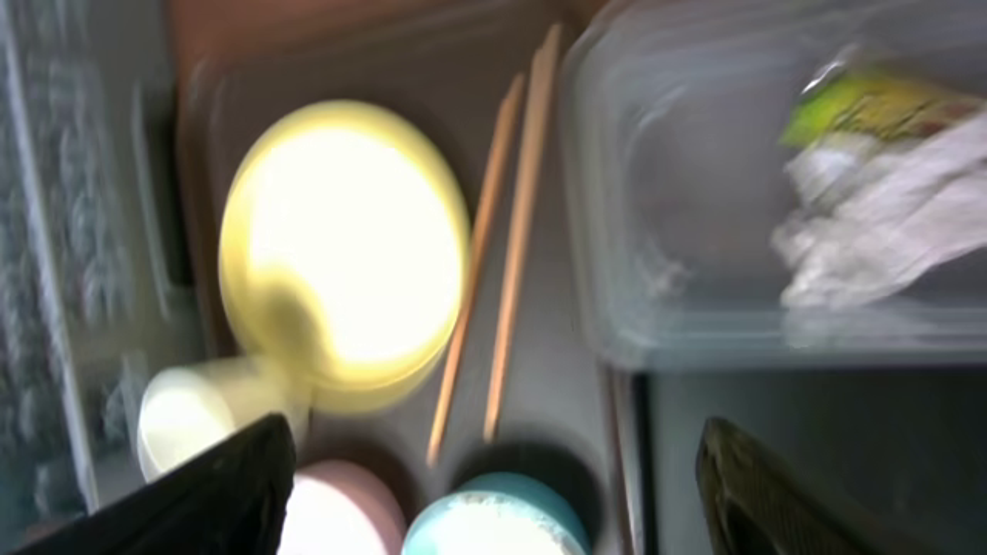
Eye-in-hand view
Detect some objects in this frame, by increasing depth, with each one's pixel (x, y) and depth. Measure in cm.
crumpled plastic wrapper: [879, 218]; 21.8 cm
clear plastic bin: [673, 121]; 26.4 cm
teal cup: [503, 507]; 28.1 cm
wooden chopstick: [540, 93]; 28.7 cm
wooden chopstick: [508, 114]; 29.3 cm
dark brown tray: [446, 68]; 30.4 cm
yellow plate: [344, 255]; 33.0 cm
pink cup: [335, 506]; 33.6 cm
white cup: [185, 412]; 34.5 cm

